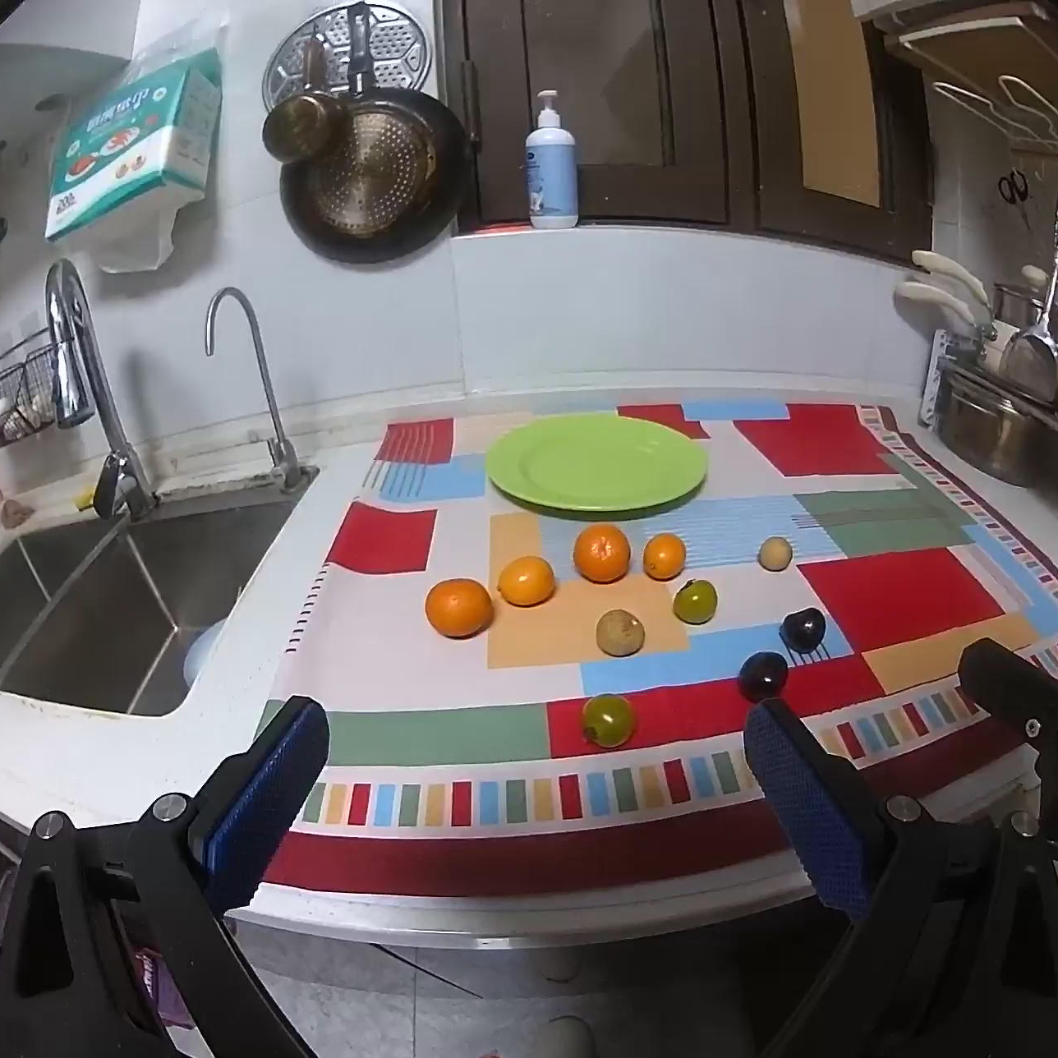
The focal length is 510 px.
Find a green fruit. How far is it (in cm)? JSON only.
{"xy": [608, 717], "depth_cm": 24.1}
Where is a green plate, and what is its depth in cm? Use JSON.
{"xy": [599, 461], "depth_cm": 51.2}
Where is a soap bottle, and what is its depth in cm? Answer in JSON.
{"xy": [549, 149], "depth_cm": 43.8}
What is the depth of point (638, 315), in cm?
56.2
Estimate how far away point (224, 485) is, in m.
0.583
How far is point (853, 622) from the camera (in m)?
0.303
